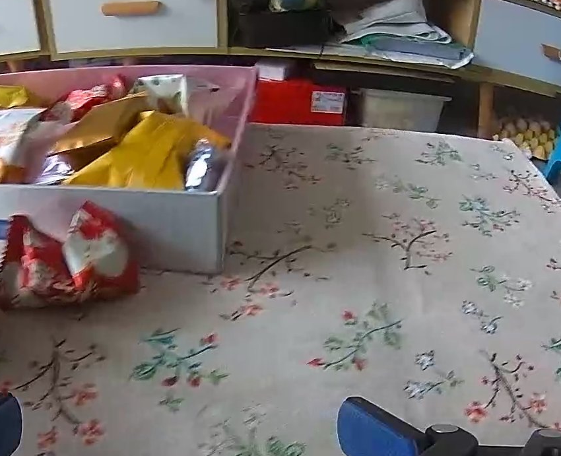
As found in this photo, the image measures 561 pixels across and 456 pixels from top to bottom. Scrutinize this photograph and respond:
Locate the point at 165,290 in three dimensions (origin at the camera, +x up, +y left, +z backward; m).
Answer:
(-0.030, 0.055, -0.230)

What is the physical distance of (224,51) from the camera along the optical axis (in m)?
0.990

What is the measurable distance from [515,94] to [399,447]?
52.56 inches

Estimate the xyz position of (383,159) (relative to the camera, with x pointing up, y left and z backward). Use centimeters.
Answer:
(5.1, -7.7, -35.9)

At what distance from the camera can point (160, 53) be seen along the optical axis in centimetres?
98.6

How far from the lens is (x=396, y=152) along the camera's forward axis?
370 millimetres

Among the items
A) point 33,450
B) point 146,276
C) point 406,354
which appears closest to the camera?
point 33,450

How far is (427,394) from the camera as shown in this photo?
0.640 ft

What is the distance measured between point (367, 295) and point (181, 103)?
7.42 inches

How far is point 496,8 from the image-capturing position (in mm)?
918

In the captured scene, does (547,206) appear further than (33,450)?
Yes

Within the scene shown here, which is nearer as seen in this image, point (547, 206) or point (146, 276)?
point (146, 276)

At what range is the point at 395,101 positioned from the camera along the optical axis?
109.1 centimetres

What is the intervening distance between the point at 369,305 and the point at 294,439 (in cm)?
8.4

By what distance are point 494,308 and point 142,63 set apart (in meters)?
0.991

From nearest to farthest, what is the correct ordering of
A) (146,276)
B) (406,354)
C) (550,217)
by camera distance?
(406,354)
(146,276)
(550,217)

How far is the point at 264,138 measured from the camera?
368 millimetres

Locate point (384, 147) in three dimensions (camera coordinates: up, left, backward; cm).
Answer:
(6.3, -8.2, -37.4)

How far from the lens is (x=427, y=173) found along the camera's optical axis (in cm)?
35.0

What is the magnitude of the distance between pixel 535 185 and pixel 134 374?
335 millimetres

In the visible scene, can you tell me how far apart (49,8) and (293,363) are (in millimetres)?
999

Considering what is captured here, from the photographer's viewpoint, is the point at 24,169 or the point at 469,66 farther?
the point at 469,66

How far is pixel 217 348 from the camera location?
205 mm
